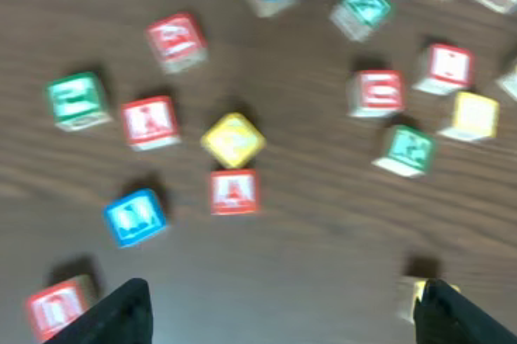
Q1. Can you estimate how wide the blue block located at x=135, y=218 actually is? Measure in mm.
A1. 35 mm.

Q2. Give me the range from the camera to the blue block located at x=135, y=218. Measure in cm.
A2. 30.8 cm.

